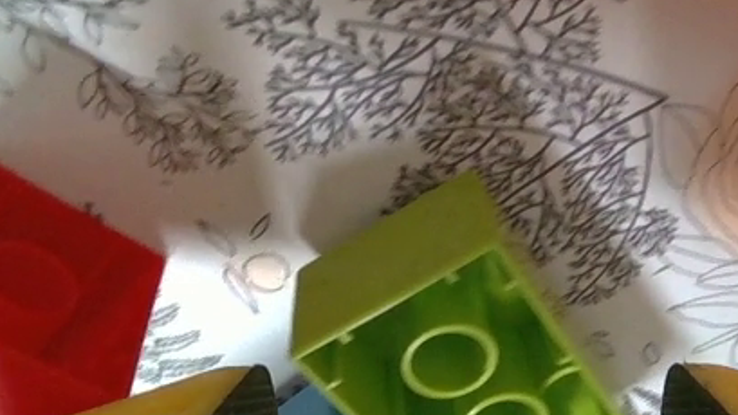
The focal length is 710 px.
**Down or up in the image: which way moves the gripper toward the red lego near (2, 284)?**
up

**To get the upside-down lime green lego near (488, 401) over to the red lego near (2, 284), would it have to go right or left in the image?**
left

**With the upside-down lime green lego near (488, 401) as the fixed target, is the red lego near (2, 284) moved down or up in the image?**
down

